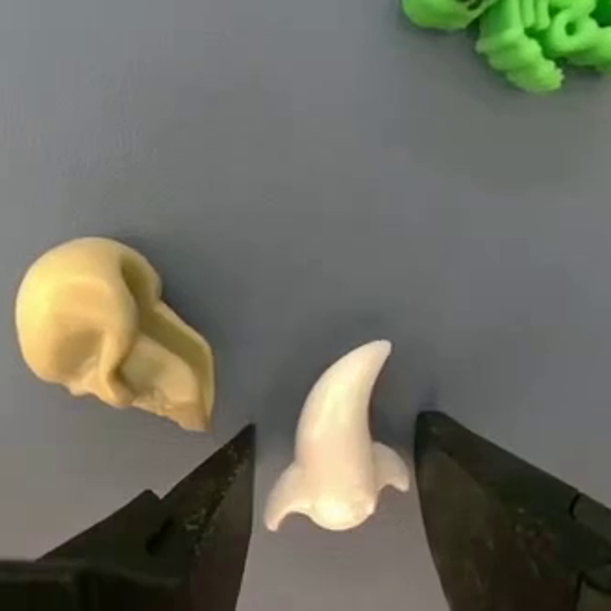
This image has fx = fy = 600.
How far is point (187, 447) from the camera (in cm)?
10.7
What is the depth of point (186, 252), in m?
0.096
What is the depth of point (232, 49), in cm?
8.6
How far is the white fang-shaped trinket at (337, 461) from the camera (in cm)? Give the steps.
Real span ≈ 2.8 cm
Edges: (337, 360), (337, 530)
Span in the image = 530 - 360 = 170 px
Depth = focal length · real span / span in the image = 600 · 2.8 / 170 = 9.9 cm
